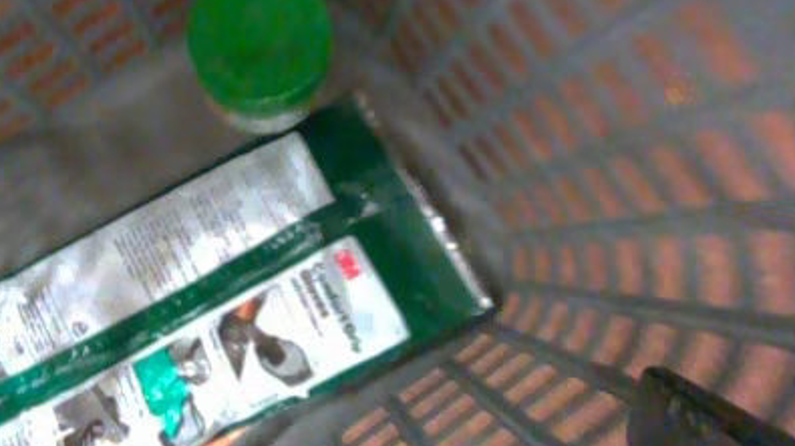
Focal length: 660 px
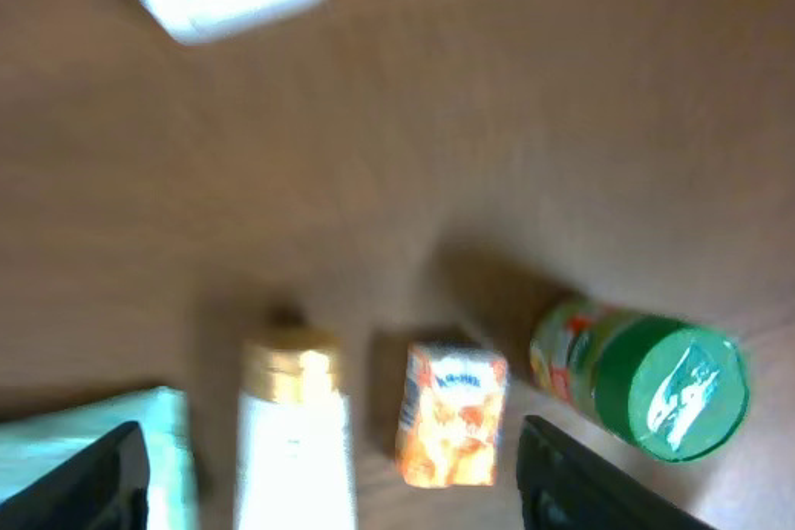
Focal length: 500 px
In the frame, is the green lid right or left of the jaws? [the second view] Right.
